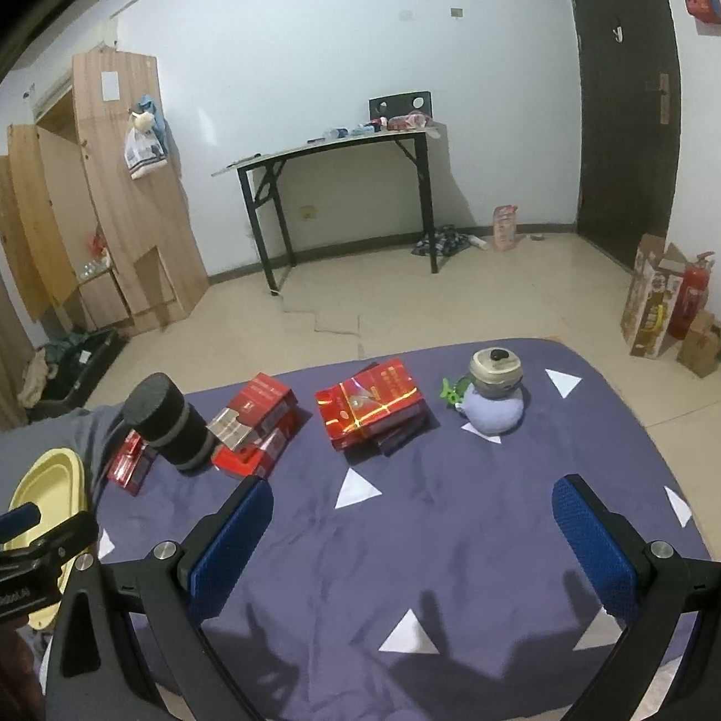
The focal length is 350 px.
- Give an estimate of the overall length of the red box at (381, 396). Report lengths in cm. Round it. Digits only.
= 10
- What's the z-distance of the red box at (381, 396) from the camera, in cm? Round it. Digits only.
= 33
